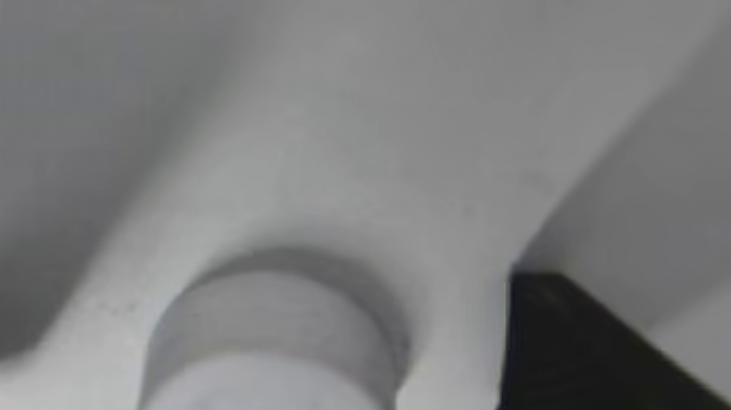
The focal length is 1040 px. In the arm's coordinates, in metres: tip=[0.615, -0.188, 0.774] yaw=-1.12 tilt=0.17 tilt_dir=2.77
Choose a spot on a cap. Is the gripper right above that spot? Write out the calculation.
Cap: at (270, 394)
Spot straight below the gripper: (247, 360)
Error right in the image ~ 0.004 m
Error up in the image ~ 0.005 m, after correcting for the viewing angle (in raw pixels, the point is below the landing spot)
Image right, in the arm's axes = (cos(yaw), sin(yaw)) = (cos(-1.12), sin(-1.12)) = (0.436, -0.900)
Image up, in the arm's axes = (-sin(yaw), cos(yaw)) = (0.900, 0.436)
Move = error right * image right + error up * image up = 0.004 * (0.436, -0.900) + 0.005 * (0.900, 0.436) = (0.006, -0.001) m
Target = tip + move = (0.615, -0.188) + (0.006, -0.001) = (0.621, -0.189) m
Length of the move = sqrt(0.006**2 + (-0.001)**2) = 0.006 m
Lined up (within 0.02 m)? 0.006 < 0.02, so yes
